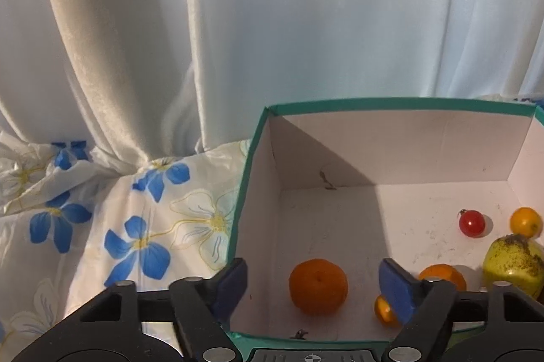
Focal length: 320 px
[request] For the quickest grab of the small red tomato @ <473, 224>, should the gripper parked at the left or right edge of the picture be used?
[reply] Right
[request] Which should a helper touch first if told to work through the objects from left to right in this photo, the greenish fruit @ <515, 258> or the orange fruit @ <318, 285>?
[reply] The orange fruit
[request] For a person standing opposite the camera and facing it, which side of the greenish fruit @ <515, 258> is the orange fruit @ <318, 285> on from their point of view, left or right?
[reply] Right
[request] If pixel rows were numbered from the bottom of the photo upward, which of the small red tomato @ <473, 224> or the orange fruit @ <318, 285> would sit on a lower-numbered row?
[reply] The orange fruit
